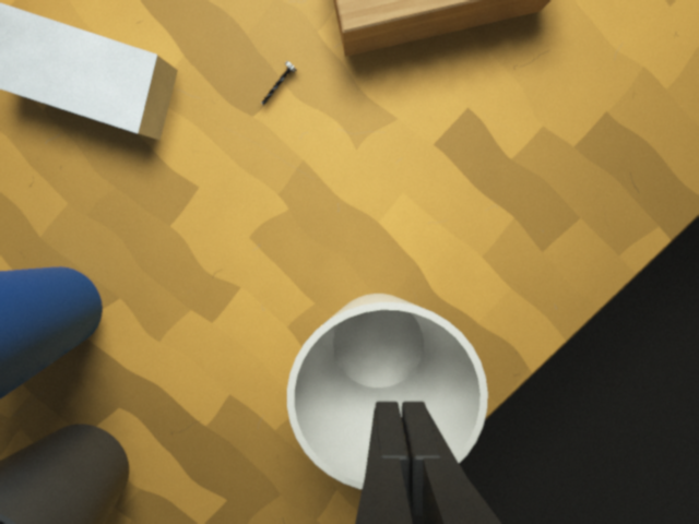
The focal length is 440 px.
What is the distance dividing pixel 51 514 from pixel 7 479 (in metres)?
0.027

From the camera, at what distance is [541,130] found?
0.795 ft

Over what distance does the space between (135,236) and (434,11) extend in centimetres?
19.7

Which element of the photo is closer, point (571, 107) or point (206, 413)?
point (571, 107)

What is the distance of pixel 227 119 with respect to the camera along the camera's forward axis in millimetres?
244

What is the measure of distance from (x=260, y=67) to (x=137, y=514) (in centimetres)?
28.2

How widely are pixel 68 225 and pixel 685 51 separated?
0.354 meters

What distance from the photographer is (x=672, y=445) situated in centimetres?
33.0

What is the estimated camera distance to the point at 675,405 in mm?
352

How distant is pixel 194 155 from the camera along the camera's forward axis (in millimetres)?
247

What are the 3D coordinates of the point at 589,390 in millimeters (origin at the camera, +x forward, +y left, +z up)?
(439, -239, -128)

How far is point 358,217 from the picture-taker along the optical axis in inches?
9.86

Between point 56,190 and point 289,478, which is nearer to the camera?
point 56,190

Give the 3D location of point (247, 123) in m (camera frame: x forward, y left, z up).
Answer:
(0.244, 0.057, 0.077)

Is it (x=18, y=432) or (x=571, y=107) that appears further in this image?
(x=18, y=432)

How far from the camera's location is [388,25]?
20.7cm

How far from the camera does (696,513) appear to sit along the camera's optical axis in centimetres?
28.4
